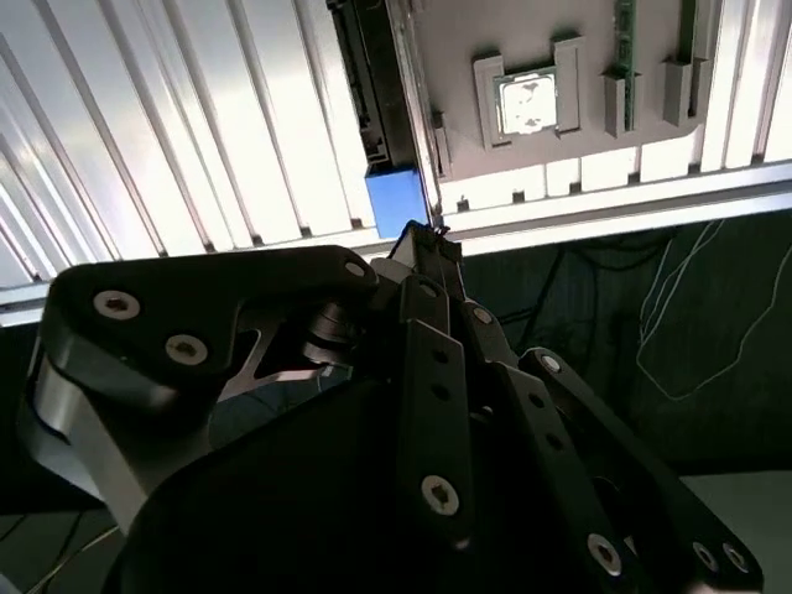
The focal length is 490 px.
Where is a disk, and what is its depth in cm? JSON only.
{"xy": [395, 197], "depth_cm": 18.6}
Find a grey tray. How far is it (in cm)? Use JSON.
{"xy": [520, 31], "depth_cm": 28.5}
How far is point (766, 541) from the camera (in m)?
1.379
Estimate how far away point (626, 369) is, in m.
1.386
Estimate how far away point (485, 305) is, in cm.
129.0
